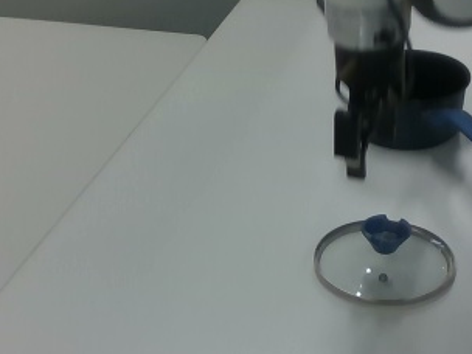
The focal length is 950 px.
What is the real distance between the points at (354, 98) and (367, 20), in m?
0.100
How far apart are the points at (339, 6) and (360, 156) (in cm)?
17.5
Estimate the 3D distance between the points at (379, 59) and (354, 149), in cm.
10.0
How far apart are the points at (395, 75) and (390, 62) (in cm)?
1.9
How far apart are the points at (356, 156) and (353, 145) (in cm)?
1.6
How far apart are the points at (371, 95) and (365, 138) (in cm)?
4.9
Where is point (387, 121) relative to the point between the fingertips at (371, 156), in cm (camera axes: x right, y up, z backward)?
2.1, 4.2, -1.1
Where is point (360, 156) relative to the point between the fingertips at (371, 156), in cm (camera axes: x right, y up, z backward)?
-2.5, -0.7, 6.6
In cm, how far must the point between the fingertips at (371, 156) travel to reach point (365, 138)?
7.3
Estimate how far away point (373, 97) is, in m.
1.050
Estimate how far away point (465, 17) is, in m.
0.861
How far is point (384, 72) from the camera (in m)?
1.013
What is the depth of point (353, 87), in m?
1.032
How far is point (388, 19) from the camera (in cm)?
96.6
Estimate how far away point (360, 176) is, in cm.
109.0
